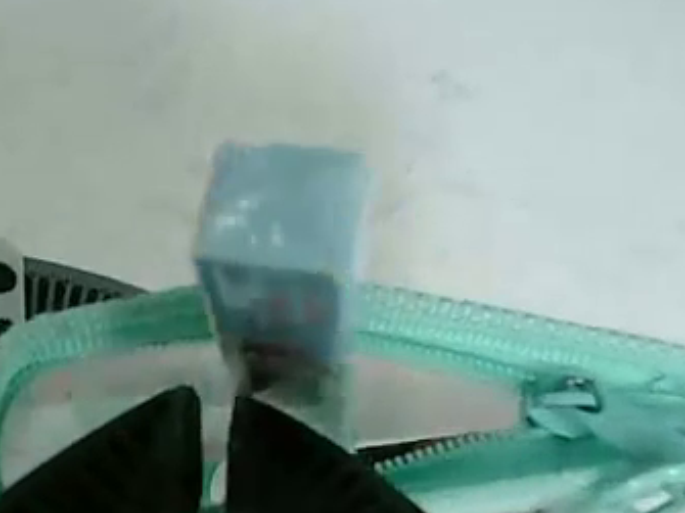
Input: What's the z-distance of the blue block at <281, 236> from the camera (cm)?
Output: About 11.3 cm
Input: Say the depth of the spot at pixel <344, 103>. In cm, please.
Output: About 38.0 cm
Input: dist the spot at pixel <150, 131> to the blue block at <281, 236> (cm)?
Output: About 25.8 cm
